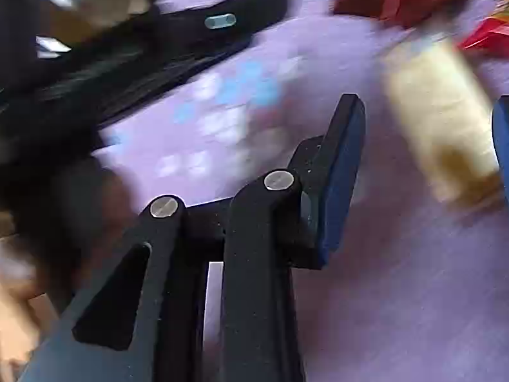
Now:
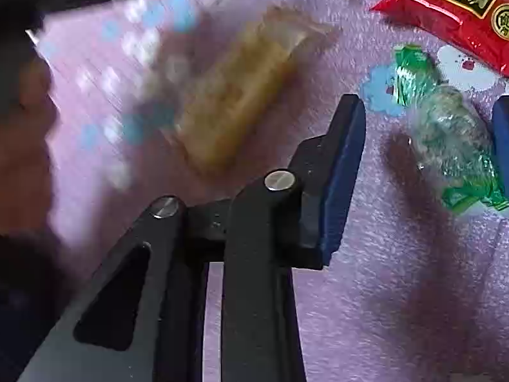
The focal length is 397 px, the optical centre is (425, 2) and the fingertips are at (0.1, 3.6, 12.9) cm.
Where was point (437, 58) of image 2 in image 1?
out of view
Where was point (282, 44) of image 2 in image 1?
[379, 99]
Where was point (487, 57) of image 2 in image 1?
out of view
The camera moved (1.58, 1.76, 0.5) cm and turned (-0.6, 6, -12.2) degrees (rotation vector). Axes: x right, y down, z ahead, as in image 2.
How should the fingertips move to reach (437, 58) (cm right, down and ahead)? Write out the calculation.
Same point in image 1: out of view, so can't triangulate
Depth by eye ~ 14.7 cm
Right of the camera = (x - centre x) * depth / focal length = (437 - 425) * 14.7 / 397 = 0.4 cm
Down from the camera = (y - centre y) * depth / focal length = (58 - 2) * 14.7 / 397 = 2.1 cm
From the fingertips = (right, down, depth) - fingertips = (0.4, 2.1, 14.7) - (0.1, 3.6, 12.9) = (0.3, -1.5, 1.8) cm
If I closed now, would that point be between the fingertips? no
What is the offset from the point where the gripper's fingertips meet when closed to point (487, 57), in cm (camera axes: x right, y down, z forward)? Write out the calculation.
Same point in image 1: out of view, so can't triangulate
Depth by eye ~ 13.4 cm
Right of the camera = (x - centre x) * depth / focal length = (487 - 425) * 13.4 / 397 = 2.1 cm
Down from the camera = (y - centre y) * depth / focal length = (57 - 2) * 13.4 / 397 = 1.9 cm
From the fingertips = (right, down, depth) - fingertips = (2.1, 1.9, 13.4) - (0.1, 3.6, 12.9) = (2.0, -1.7, 0.5) cm
If I closed now, would that point be between the fingertips? maybe
